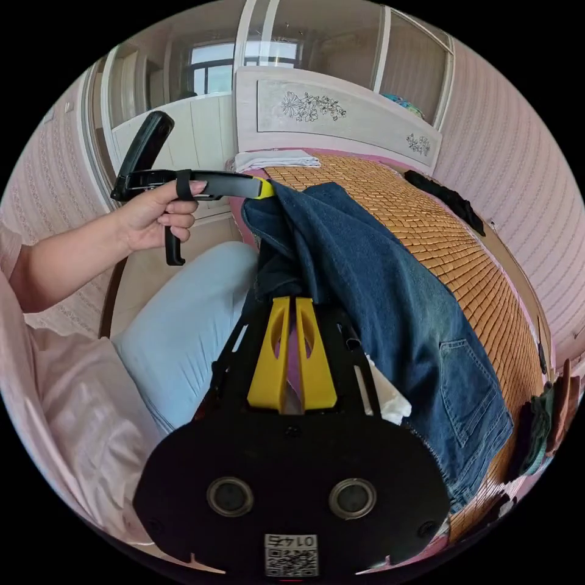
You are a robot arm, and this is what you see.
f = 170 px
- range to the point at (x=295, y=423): 4.7 cm.
